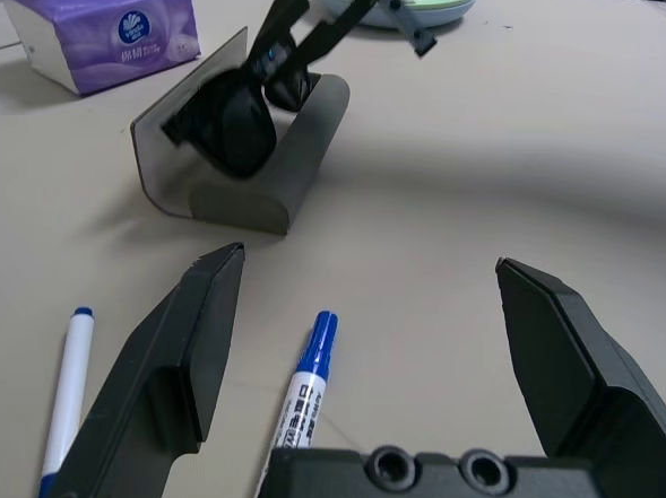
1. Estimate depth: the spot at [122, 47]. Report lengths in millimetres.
360 millimetres.
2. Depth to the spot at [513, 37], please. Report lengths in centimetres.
48.3 centimetres.
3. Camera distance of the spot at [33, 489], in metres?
0.158 metres.
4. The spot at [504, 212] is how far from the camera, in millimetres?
273 millimetres.
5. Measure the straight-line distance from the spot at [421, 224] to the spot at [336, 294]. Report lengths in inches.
2.9 inches.
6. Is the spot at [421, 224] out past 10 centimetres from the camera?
Yes.
